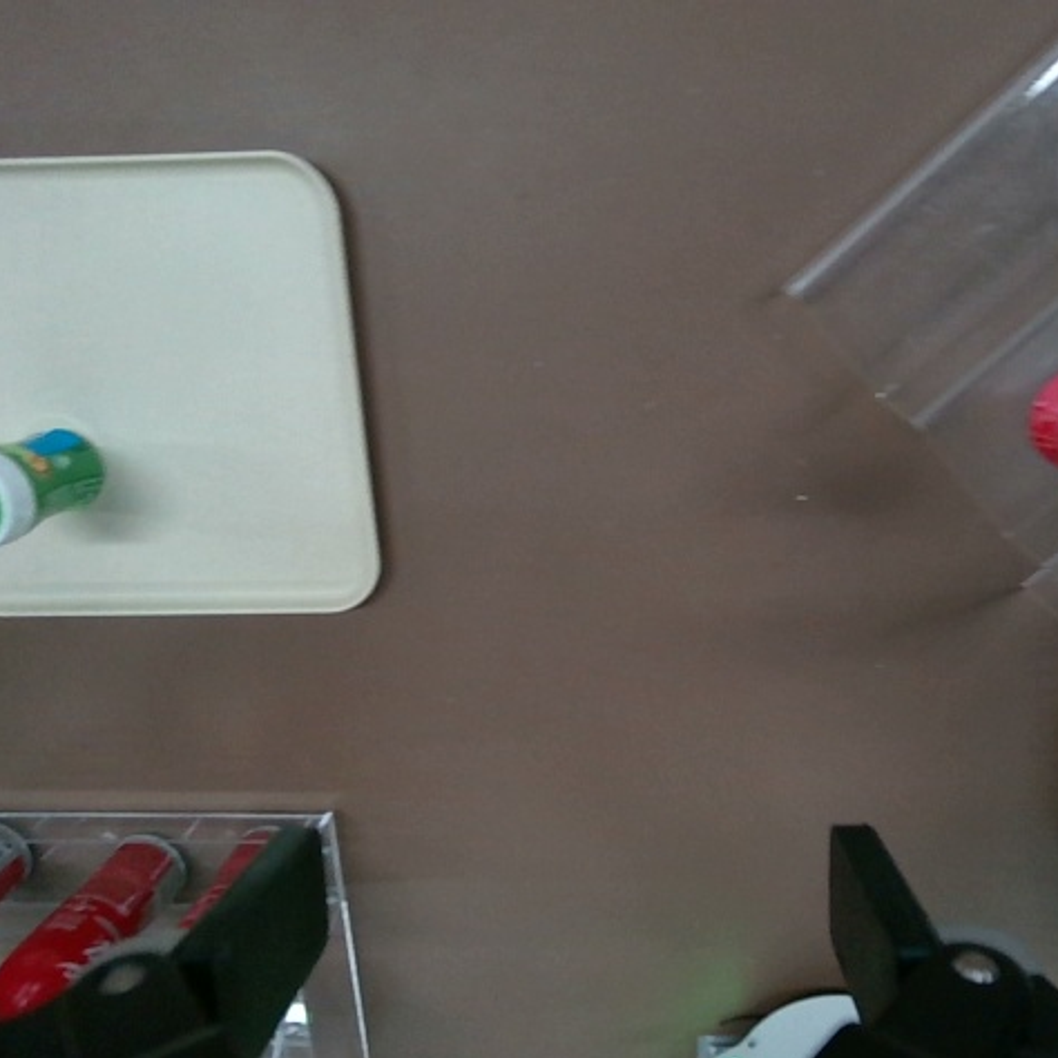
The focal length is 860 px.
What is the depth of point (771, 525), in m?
0.53
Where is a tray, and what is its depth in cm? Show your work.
Position in the image: (179, 335)
Endpoints: (139, 156), (146, 614)
Span in pixels = √((146 - 139)² + (614 - 156)²) = 458 px
True span ≈ 27.4 cm
Distance from the camera = focal length × true span / span in pixels = 860 × 27.4 / 458 = 51.4 cm
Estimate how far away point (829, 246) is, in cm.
47.8
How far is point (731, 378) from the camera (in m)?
0.50
